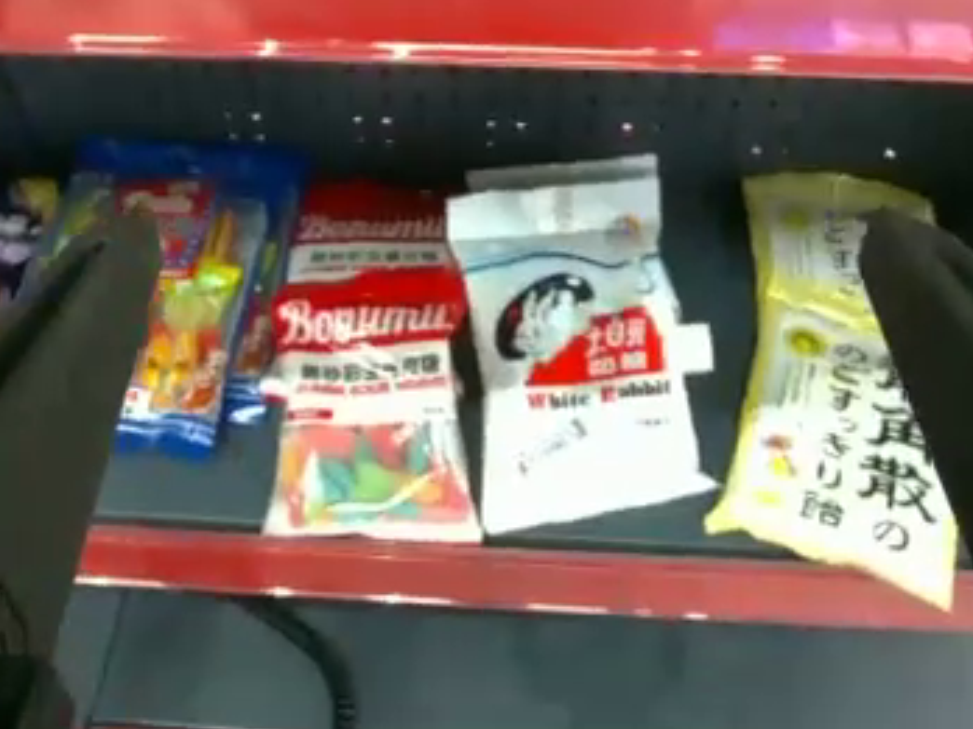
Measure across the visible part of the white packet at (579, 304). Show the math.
Actual size ≈ 21.0 cm
Edges: (565, 188), (604, 512)
Apparent size = √((604 − 565)² + (512 − 188)²) = 326 px
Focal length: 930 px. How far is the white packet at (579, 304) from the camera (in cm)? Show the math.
Distance = focal length × actual size / apparent size = 930 × 21.0 / 326 = 59.9 cm
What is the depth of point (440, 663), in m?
0.889
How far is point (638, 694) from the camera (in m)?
0.872
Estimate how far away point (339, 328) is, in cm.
58.5
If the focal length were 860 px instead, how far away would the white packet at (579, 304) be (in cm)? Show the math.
Distance = focal length × actual size / apparent size = 860 × 21.0 / 326 = 55.4 cm
